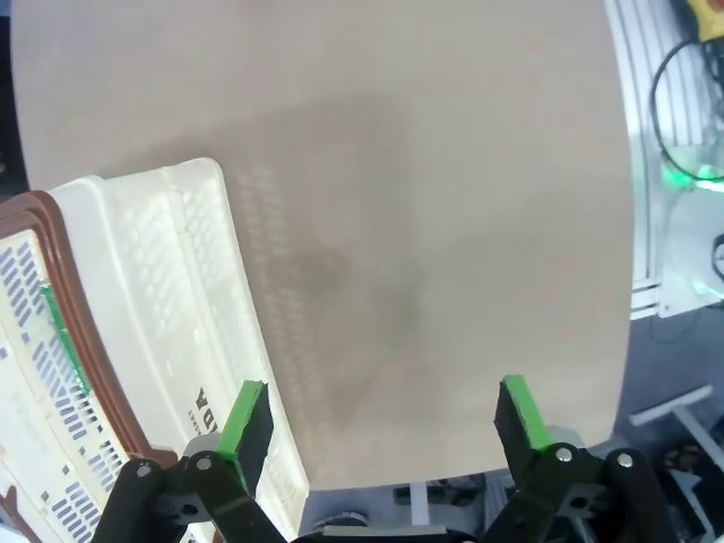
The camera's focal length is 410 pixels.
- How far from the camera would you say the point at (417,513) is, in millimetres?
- 1254 mm
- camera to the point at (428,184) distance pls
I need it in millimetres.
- 321 mm
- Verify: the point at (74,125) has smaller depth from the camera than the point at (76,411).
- Yes
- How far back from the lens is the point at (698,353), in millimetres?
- 1321 mm
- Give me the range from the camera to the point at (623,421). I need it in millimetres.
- 1415 mm
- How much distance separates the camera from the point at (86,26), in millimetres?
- 278 mm
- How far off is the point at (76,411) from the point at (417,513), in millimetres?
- 1220 mm
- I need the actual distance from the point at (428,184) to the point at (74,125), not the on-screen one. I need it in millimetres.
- 343 mm
